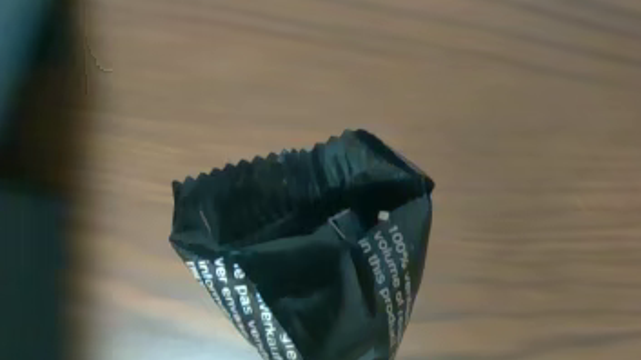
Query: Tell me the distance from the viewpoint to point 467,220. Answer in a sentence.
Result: Seen from the camera, point 467,220 lies at a depth of 33 centimetres.
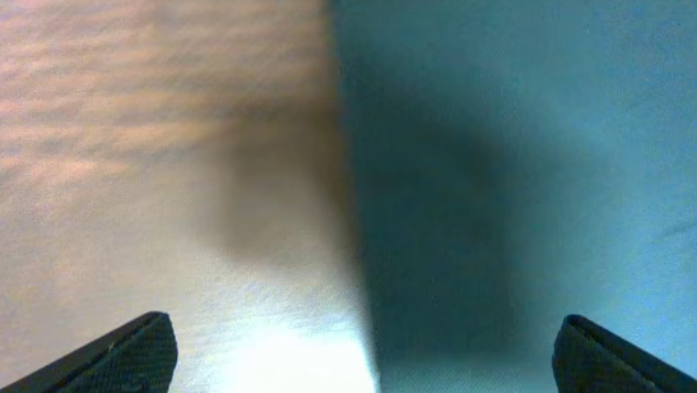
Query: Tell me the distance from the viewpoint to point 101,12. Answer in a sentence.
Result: Seen from the camera, point 101,12 lies at a depth of 20 centimetres.
